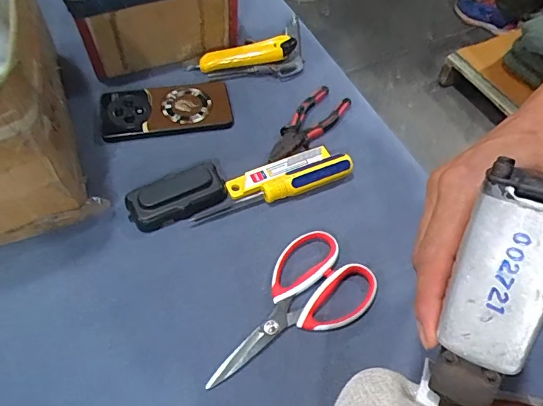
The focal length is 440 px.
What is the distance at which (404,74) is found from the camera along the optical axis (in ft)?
5.724

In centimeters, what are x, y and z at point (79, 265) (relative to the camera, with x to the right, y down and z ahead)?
(-19.9, 6.5, 45.3)

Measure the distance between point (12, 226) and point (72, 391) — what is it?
172 millimetres

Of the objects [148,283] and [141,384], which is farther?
[148,283]

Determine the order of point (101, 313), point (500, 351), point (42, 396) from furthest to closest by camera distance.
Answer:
point (101, 313)
point (42, 396)
point (500, 351)

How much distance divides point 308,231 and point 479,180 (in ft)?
0.926

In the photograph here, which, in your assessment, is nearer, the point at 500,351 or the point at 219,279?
the point at 500,351

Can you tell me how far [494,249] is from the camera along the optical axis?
0.190 meters

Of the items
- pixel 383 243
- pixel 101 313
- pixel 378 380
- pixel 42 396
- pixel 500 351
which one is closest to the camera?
pixel 500 351

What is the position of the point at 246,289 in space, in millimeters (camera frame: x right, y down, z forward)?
(-25, 90, 454)

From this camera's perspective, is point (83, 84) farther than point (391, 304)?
Yes

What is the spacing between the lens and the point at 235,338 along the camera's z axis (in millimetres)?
424

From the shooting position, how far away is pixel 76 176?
1.515 feet

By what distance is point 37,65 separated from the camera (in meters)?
0.396

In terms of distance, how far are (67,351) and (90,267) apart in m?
0.083

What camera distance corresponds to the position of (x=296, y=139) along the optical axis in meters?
0.554

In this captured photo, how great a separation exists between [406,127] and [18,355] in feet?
4.902

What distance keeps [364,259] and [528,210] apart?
303 mm

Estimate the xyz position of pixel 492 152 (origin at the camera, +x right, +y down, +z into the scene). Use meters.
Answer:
(0.118, -0.027, 0.235)

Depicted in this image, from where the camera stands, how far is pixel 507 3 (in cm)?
174.8

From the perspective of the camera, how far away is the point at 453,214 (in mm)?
228

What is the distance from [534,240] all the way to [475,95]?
65.40 inches

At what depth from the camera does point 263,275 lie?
46.2 centimetres
